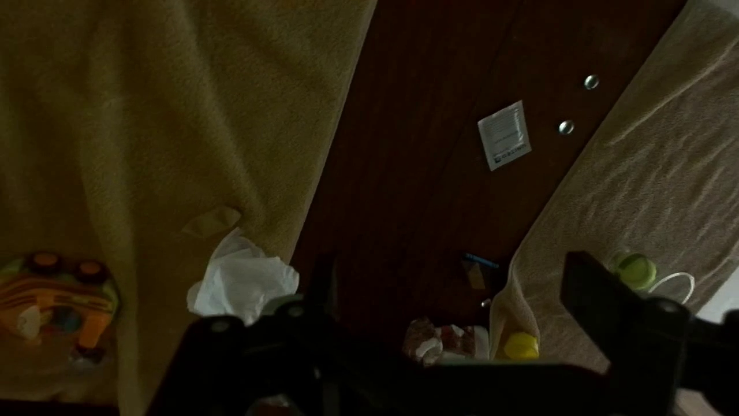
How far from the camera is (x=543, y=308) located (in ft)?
2.523

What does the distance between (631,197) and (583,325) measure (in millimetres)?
638

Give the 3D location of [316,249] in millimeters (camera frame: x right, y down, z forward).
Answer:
(-76, 53, 576)

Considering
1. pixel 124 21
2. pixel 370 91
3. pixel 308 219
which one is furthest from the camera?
pixel 308 219

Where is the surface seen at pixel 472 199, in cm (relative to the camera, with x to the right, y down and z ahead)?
(14.2, -1.7, 60.3)

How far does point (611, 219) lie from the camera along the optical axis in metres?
0.694

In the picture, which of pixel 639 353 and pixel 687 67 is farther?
pixel 687 67

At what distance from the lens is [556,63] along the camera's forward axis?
53.1cm

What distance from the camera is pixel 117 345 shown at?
0.541m

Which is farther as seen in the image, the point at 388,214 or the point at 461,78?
the point at 388,214

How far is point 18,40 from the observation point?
36.1cm

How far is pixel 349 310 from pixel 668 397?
0.593 metres

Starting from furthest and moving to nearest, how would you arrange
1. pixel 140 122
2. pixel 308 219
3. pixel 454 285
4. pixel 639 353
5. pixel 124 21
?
pixel 454 285 > pixel 308 219 > pixel 140 122 > pixel 124 21 > pixel 639 353

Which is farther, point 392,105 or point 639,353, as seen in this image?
point 392,105

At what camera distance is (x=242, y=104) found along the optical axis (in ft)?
1.458

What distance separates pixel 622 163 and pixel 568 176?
8.8cm

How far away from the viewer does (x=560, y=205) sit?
65.2cm

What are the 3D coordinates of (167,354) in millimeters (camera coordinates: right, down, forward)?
(-284, 198, 585)

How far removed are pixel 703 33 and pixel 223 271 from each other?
0.692m

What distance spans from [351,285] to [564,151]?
0.361m

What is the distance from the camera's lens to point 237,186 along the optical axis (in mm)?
484

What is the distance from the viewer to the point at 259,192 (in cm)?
50.0

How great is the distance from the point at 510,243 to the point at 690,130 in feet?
1.040
